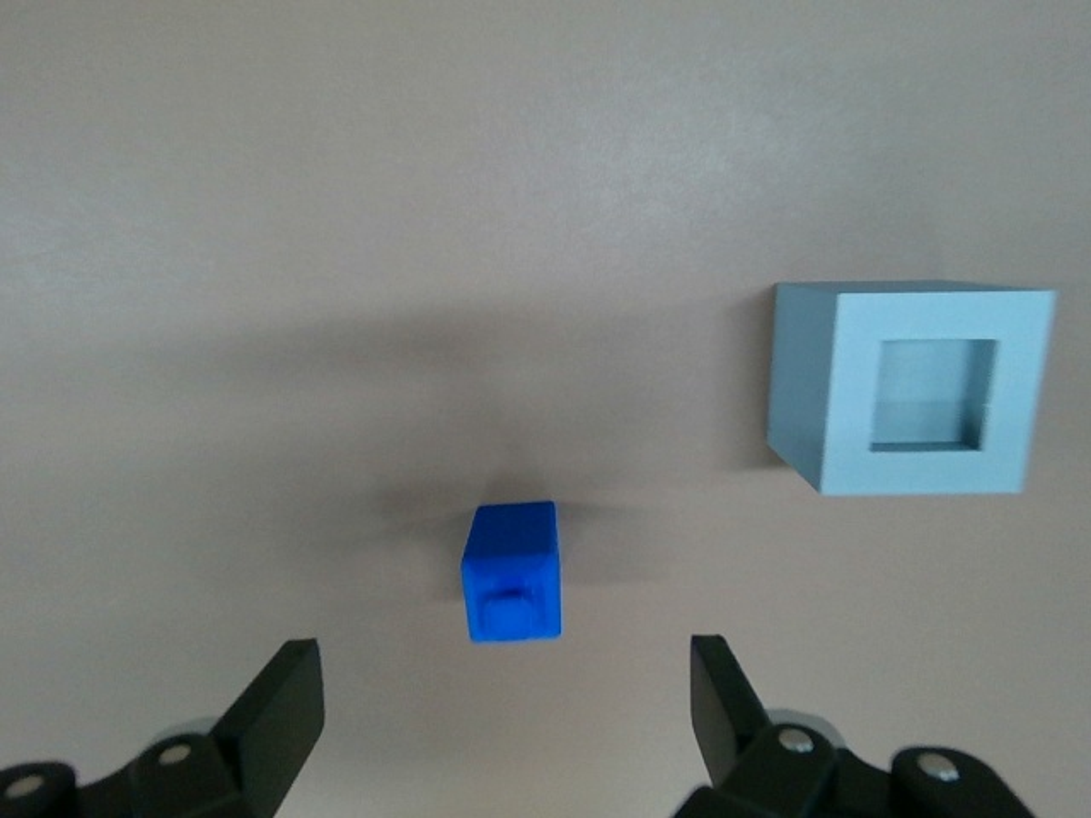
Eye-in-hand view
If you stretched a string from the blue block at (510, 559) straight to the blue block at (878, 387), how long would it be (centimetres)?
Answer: Approx. 18.6 cm.
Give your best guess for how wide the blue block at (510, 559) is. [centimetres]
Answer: Approx. 4.6 cm.
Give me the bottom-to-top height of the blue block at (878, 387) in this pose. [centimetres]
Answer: Approx. 8.0 cm.
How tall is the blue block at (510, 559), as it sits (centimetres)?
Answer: Approx. 8.1 cm.
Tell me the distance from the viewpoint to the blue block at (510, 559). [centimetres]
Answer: Approx. 31.3 cm.
